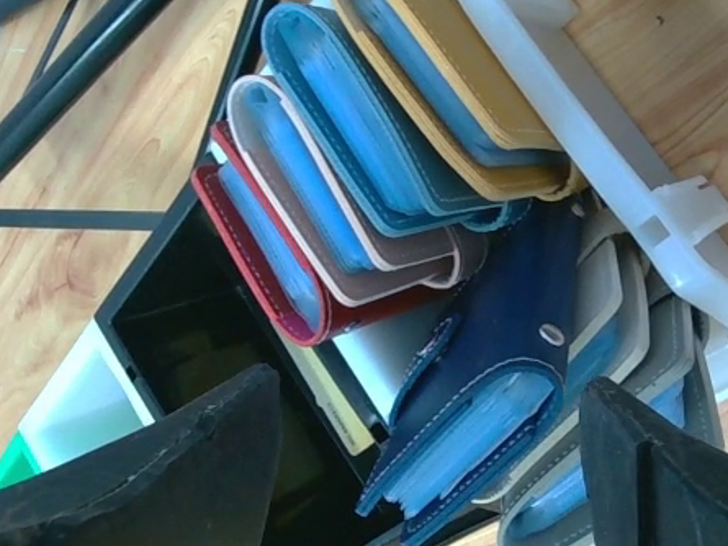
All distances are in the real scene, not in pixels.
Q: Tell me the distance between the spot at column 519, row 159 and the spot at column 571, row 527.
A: 10.4 centimetres
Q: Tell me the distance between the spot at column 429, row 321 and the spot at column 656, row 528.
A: 16.9 centimetres
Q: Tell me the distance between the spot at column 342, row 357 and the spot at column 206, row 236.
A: 10.3 centimetres
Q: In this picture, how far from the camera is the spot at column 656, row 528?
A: 8.5 centimetres
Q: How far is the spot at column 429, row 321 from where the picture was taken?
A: 25.3 centimetres
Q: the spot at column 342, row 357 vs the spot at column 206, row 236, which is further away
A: The spot at column 206, row 236
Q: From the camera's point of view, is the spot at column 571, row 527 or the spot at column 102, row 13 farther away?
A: The spot at column 102, row 13
